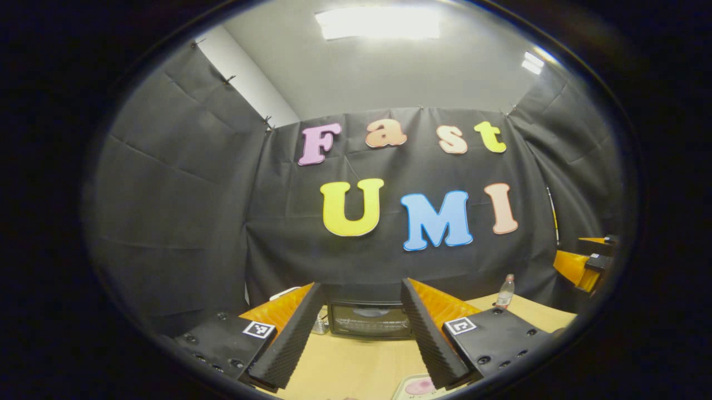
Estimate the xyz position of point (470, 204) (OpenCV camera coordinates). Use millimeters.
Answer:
(599, 10, 795)

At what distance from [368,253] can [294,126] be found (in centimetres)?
121.9

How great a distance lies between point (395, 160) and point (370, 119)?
1.495 ft

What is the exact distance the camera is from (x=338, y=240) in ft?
2.918

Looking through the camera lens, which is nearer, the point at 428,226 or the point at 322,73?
the point at 428,226

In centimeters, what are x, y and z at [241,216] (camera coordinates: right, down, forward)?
(-71.1, 9.7, 93.8)

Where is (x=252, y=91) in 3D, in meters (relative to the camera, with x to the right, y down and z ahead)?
(-1.334, -1.636, 1.555)

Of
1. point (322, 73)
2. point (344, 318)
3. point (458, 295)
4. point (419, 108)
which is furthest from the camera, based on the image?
point (322, 73)

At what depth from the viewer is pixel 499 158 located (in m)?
0.826

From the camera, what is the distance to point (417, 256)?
0.782 m

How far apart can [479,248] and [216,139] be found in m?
1.625

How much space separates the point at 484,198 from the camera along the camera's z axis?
2.572 feet

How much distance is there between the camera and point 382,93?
2.125 metres

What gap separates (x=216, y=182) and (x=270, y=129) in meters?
0.836

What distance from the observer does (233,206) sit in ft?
2.921

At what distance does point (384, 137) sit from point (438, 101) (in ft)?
6.102

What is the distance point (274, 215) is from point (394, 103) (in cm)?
244.3

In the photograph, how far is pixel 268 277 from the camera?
2.966 feet

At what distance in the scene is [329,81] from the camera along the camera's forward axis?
6.580ft

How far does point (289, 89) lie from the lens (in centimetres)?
211.5

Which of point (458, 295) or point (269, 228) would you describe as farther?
point (269, 228)

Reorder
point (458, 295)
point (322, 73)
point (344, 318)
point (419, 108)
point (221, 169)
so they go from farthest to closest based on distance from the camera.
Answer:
point (322, 73) → point (419, 108) → point (221, 169) → point (458, 295) → point (344, 318)
